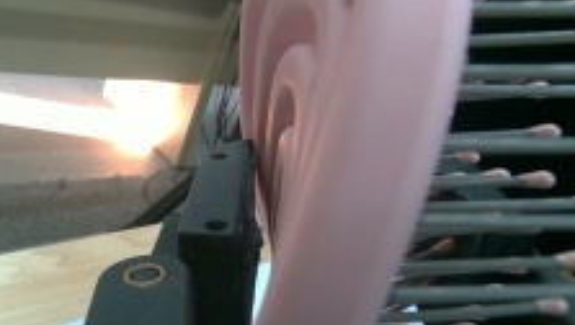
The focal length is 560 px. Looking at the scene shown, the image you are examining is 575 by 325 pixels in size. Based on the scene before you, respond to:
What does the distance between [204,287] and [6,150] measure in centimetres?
183.2

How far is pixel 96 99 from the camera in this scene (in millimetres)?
2087

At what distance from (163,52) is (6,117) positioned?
597 mm

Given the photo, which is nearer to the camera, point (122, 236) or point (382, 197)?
point (382, 197)

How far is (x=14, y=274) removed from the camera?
16.68 inches

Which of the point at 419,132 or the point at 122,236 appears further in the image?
the point at 122,236

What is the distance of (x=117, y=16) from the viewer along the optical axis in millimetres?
1567

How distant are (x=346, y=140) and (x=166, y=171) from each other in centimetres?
196.7

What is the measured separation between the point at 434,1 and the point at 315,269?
24 mm

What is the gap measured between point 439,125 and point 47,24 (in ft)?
5.196

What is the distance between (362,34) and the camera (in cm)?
4.6

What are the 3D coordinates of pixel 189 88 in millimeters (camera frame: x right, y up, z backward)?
(-331, 247, -1890)

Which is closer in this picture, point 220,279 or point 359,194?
point 359,194

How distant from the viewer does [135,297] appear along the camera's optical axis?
2.75 inches

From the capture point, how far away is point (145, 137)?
206.2 cm

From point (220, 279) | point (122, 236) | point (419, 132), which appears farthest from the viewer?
point (122, 236)

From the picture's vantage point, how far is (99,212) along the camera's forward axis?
64.23 inches

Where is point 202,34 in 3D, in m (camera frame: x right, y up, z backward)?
(-0.271, 0.404, -1.785)

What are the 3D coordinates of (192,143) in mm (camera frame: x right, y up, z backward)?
(-338, 68, -1980)

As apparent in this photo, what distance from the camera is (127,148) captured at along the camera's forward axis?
1.994m

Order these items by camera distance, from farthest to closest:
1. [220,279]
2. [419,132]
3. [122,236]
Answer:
[122,236], [220,279], [419,132]

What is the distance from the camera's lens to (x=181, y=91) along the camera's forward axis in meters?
1.908

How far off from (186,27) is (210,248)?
5.689ft
